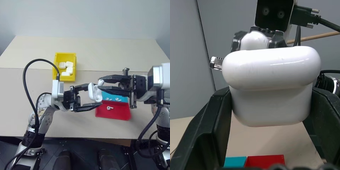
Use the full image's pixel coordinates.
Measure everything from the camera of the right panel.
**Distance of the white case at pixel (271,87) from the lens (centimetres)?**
The white case at pixel (271,87) is at a depth of 7.7 cm.

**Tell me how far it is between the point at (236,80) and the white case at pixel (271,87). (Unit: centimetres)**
The distance of the point at (236,80) from the white case at pixel (271,87) is about 1.8 cm.

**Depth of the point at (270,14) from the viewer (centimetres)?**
Relative to the camera, the point at (270,14) sits at a depth of 16.9 cm.

